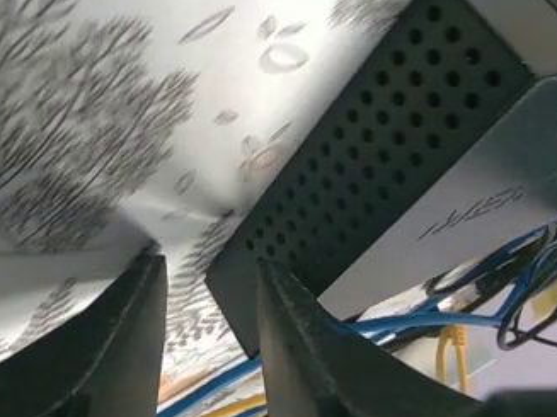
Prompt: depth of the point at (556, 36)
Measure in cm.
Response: 11.4cm

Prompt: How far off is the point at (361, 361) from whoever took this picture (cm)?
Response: 8.8cm

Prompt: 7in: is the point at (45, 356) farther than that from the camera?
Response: no

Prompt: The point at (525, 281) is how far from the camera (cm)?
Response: 46.3cm

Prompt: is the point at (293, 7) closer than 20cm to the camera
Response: yes

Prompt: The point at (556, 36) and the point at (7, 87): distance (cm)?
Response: 8.8cm

